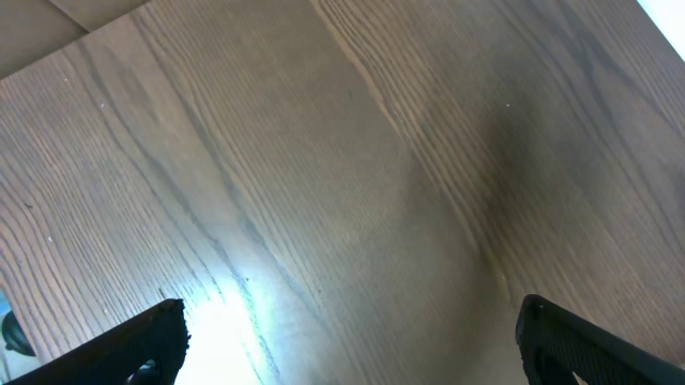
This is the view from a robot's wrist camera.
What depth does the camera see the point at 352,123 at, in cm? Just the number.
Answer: 39.8
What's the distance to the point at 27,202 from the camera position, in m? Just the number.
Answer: 0.368
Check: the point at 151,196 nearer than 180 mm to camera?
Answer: Nope
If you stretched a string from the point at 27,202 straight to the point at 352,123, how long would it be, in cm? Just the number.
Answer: 36.2
